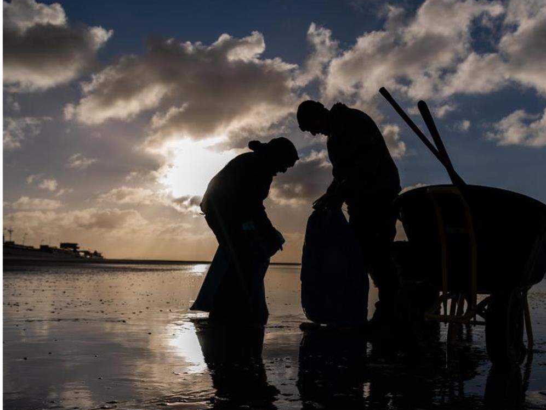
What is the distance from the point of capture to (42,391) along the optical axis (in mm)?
3453

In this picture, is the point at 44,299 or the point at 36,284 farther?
the point at 36,284

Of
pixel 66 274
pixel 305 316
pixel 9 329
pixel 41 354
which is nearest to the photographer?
pixel 41 354

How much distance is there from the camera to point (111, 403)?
10.3 ft

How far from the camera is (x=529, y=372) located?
3.97 m

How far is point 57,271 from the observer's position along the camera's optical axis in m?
26.2

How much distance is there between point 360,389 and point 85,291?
1012 cm

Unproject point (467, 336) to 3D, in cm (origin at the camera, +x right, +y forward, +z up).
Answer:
(169, 571, -114)

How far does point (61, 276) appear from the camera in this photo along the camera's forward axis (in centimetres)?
2063

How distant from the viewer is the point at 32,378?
12.5 feet

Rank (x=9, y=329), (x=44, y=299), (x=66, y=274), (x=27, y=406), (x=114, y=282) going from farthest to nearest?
(x=66, y=274) > (x=114, y=282) > (x=44, y=299) > (x=9, y=329) > (x=27, y=406)

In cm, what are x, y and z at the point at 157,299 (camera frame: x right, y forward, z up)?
(-184, 1049, -150)

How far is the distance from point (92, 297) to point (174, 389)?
7.74m

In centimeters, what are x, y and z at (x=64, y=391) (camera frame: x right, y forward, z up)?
(-108, 344, -97)

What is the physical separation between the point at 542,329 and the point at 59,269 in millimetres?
27575

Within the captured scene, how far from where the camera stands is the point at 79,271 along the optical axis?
2795 cm

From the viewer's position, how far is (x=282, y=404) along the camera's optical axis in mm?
3096

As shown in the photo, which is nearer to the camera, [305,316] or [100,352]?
[100,352]

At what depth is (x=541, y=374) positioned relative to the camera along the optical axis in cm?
393

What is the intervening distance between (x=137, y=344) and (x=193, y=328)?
3.64 feet

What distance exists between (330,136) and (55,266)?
111 ft

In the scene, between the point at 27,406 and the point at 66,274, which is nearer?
the point at 27,406

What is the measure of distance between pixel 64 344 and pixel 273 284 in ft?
37.9
